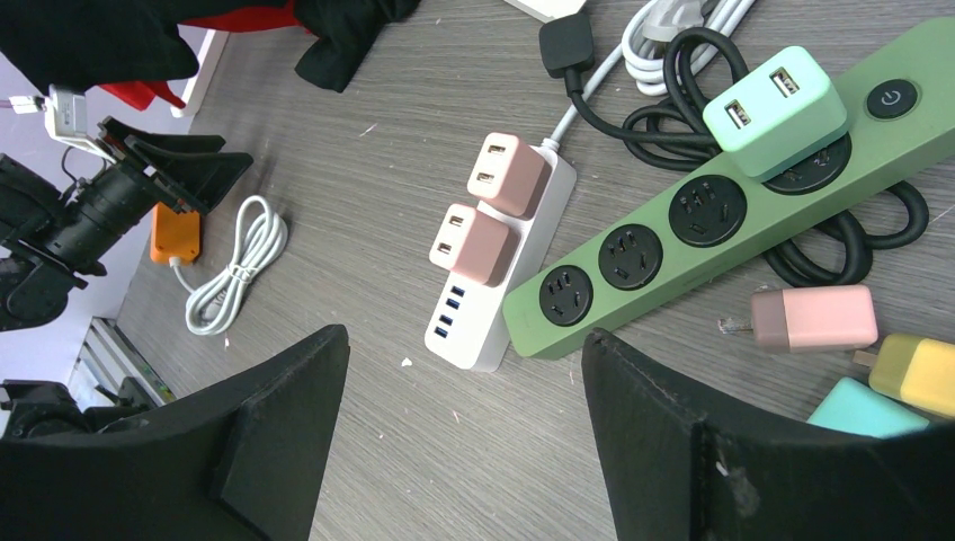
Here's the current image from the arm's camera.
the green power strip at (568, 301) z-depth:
28.4 centimeters
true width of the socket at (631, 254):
3.3 centimeters
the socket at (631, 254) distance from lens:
26.1 centimeters
